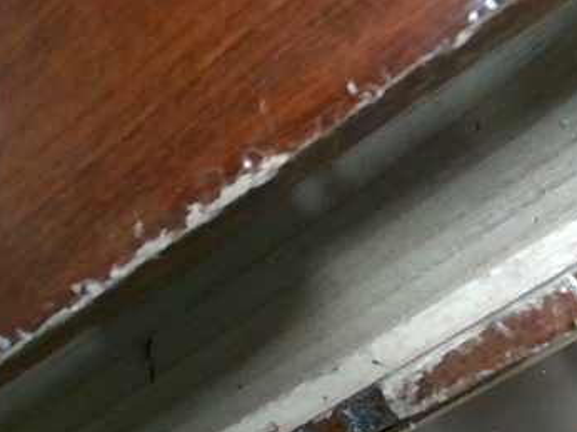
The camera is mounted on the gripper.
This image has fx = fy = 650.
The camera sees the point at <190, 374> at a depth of 22 centimetres.
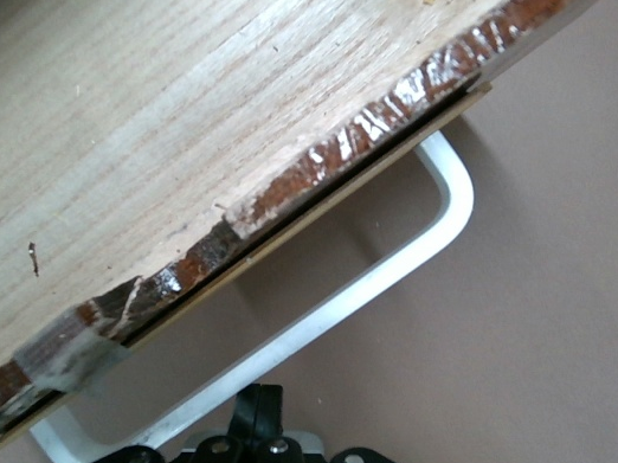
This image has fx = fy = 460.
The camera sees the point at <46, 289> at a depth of 19 centimetres.
